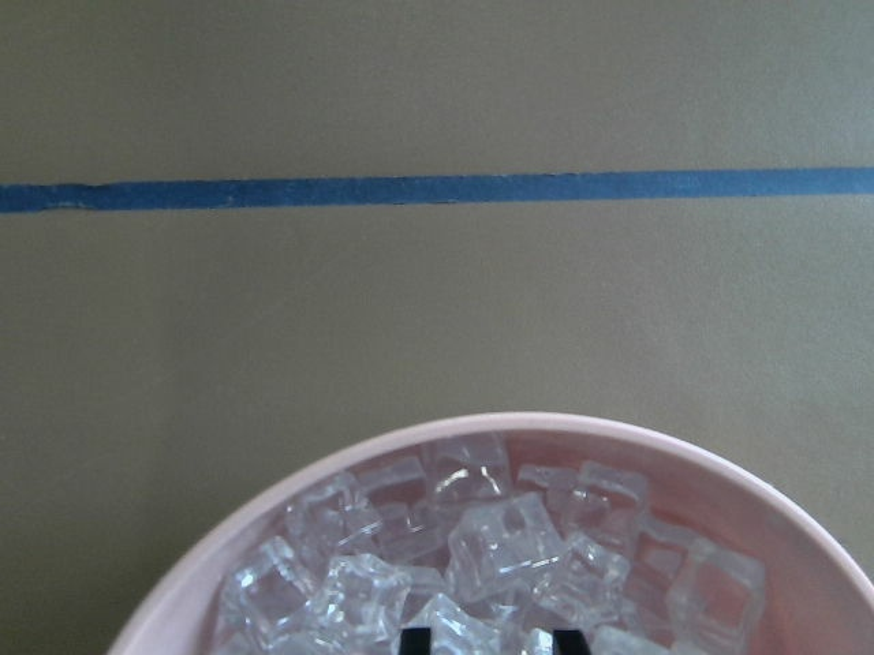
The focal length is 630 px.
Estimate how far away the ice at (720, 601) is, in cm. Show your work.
Physical size ~ 2.4 cm
Edges: (675, 582), (758, 617)
Size in pixels = sqrt((758 - 675)**2 + (617 - 582)**2) = 90 px
Depth = focal length * physical size / size in pixels = 630 * 2.4 / 90 = 16.8 cm
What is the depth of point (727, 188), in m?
0.238
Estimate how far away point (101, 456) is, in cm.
22.5
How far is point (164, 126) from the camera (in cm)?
22.4
